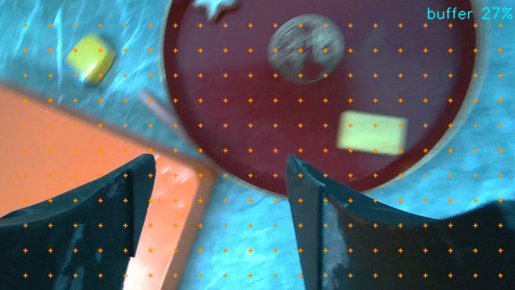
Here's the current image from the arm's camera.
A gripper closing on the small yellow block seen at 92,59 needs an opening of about 4.8 centimetres.
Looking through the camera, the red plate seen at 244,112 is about 31.5 centimetres away.
